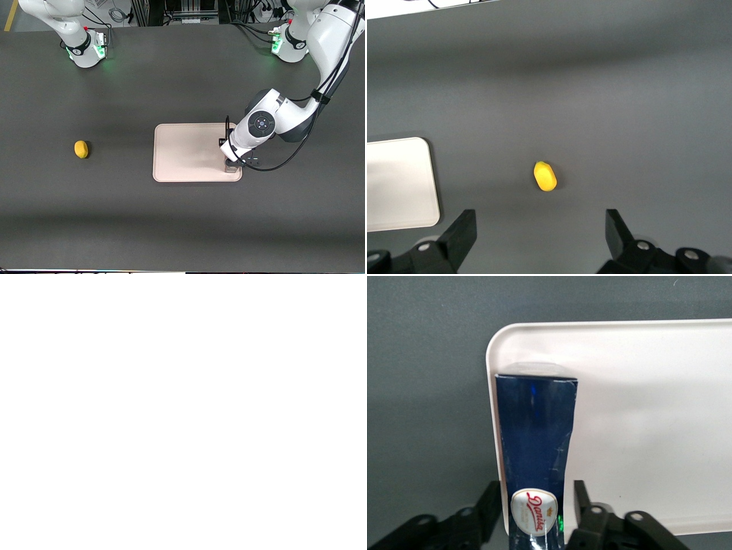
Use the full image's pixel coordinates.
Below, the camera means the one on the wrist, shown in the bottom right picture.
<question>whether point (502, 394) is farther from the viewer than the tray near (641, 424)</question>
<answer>No.</answer>
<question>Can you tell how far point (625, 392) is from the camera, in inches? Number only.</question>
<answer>9.5</answer>
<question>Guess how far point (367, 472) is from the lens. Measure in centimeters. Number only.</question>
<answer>24.5</answer>
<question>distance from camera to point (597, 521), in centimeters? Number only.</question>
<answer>10.4</answer>
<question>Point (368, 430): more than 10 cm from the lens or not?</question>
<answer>Yes.</answer>
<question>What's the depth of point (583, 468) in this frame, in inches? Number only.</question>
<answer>10.4</answer>
